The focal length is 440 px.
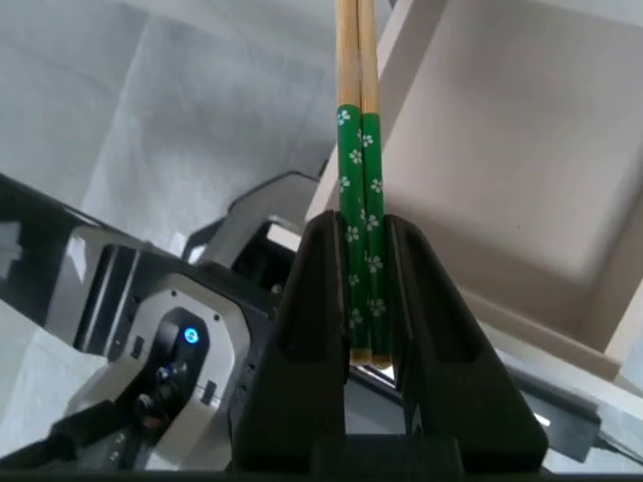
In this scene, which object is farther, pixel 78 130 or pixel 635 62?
pixel 78 130

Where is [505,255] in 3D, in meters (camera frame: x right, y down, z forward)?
(0.243, 0.019, 0.574)

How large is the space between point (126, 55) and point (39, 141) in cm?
32.0

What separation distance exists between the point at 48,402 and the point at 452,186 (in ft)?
4.75

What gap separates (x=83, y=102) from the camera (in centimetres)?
116.5

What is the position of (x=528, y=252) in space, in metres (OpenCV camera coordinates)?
(0.269, 0.015, 0.564)

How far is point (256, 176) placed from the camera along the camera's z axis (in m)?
1.12

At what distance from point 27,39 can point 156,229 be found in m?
0.53

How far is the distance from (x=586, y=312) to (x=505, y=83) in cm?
30.8

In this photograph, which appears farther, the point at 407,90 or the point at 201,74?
the point at 201,74

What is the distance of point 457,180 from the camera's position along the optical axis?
595 mm

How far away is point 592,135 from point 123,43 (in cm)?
114.3

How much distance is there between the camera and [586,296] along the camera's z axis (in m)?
0.54

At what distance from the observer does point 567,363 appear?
374mm

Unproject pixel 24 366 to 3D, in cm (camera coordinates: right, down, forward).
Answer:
(-95.8, 40.6, 143.6)

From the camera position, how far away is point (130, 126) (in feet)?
4.15

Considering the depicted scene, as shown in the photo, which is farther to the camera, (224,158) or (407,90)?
(224,158)

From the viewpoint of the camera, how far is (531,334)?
413mm

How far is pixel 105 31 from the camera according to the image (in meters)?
1.12

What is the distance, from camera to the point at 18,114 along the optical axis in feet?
3.44

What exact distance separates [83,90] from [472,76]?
101.1 cm
